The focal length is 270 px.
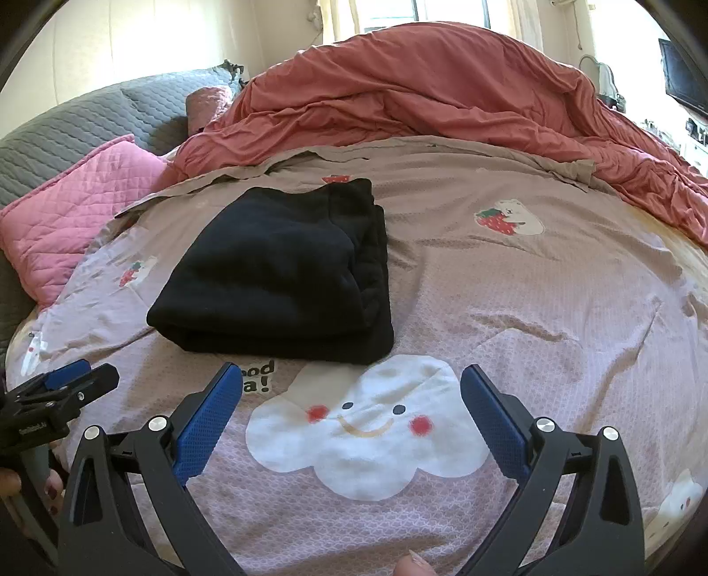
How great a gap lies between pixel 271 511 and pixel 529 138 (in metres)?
0.71

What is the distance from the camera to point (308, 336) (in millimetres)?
187

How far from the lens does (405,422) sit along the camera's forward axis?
0.15 m

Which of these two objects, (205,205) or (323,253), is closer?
(323,253)

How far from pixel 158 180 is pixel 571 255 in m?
1.05

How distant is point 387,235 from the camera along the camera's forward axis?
31.2 cm

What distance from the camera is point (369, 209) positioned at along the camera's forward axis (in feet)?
0.93

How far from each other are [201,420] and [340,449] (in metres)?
0.09

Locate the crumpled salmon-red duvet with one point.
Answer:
[443,98]

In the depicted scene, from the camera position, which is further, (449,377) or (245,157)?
(245,157)

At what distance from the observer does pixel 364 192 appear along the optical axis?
0.30 meters

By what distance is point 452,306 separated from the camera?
0.699ft

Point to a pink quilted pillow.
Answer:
(75,213)

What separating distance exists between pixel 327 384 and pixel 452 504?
0.11 metres

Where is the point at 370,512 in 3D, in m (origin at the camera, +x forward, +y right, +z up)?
(0.108, 0.010, -0.117)

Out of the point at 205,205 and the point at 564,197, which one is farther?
the point at 205,205

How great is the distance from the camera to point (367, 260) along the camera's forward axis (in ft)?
0.79

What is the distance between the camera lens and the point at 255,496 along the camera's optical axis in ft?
0.38

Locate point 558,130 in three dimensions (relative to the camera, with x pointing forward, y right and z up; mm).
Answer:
(491, 580, 451)
